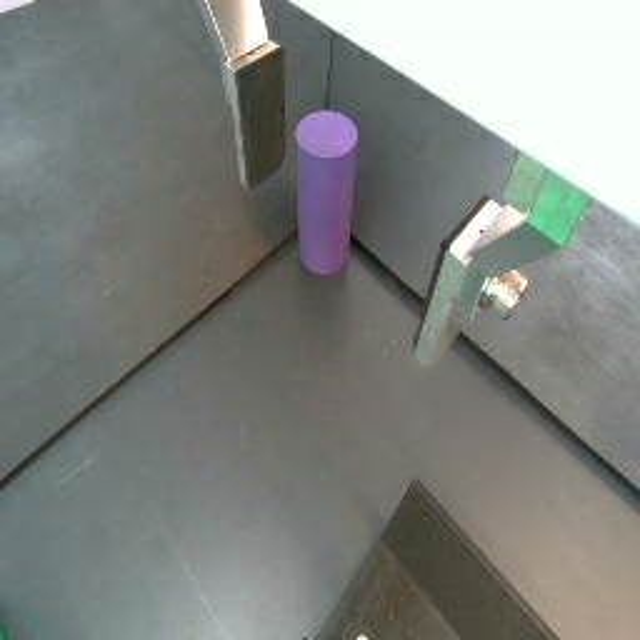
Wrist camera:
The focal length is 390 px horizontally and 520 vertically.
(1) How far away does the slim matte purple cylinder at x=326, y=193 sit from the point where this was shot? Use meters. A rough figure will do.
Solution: 0.32
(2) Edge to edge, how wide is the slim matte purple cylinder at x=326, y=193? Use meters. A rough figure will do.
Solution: 0.04
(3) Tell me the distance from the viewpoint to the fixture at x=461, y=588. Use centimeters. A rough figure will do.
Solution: 23
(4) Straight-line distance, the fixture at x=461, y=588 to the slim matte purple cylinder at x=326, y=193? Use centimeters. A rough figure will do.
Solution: 23
